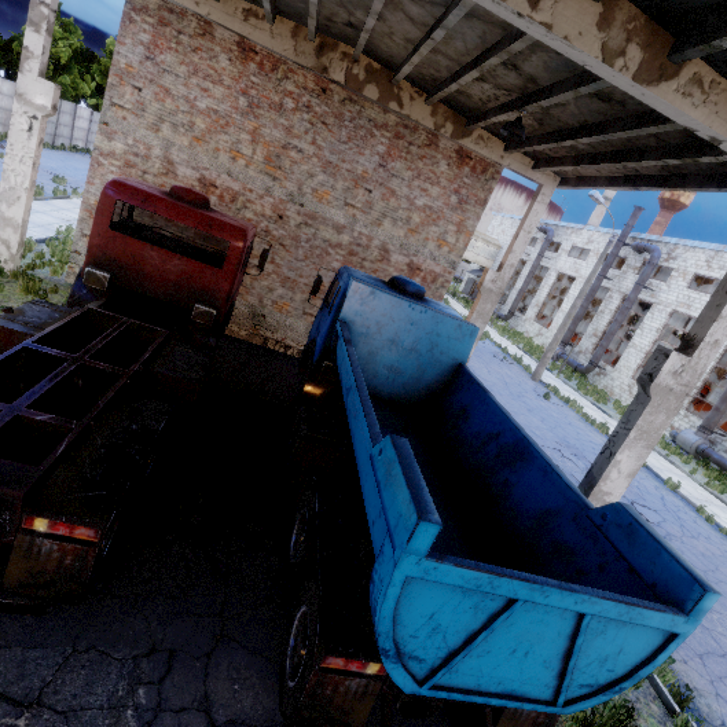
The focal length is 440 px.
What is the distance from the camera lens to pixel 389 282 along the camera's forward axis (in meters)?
9.53

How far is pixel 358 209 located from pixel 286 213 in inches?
81.5

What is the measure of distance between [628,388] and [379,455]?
102 feet

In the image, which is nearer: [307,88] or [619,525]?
[619,525]

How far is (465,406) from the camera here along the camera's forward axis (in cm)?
815

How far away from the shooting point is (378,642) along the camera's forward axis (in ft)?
11.1

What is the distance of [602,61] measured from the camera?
5.00 meters

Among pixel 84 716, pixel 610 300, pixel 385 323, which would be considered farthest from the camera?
pixel 610 300

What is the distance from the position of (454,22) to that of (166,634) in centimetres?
923

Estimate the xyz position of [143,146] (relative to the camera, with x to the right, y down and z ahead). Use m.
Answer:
(-5.79, -5.75, 11.34)

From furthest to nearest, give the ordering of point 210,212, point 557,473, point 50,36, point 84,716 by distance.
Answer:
1. point 50,36
2. point 210,212
3. point 557,473
4. point 84,716

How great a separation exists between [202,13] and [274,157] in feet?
11.2

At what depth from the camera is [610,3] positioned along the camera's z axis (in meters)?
4.78

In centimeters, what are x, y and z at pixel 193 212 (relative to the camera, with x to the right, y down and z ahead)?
(-341, -305, 869)

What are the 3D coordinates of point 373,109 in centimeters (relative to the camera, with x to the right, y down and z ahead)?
(27, -698, 1170)

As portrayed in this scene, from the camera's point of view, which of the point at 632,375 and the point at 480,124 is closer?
the point at 480,124

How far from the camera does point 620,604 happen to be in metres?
3.61

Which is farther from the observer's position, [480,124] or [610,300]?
[610,300]

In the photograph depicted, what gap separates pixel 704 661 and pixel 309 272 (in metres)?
12.4

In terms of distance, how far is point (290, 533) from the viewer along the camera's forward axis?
6.70 meters

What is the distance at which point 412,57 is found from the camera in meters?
8.68

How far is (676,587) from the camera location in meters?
3.91

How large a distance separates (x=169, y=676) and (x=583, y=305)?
3625 cm
